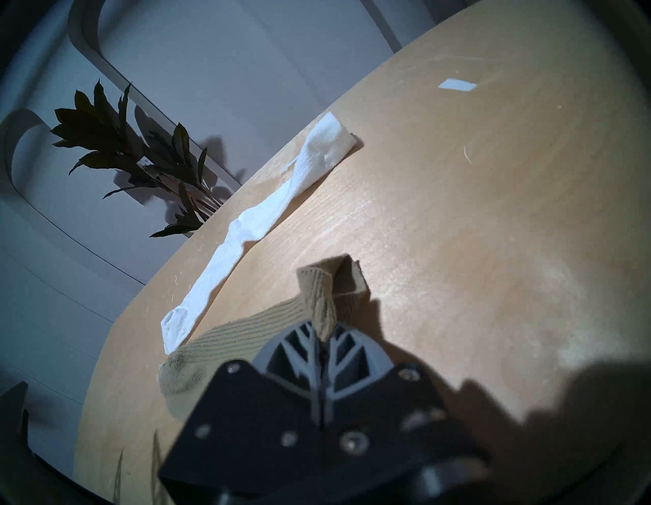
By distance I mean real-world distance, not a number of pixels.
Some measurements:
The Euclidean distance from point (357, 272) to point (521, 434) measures 9.8 centimetres.
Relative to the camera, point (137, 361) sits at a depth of 29.8 centimetres.
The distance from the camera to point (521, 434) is 5.9 centimetres.
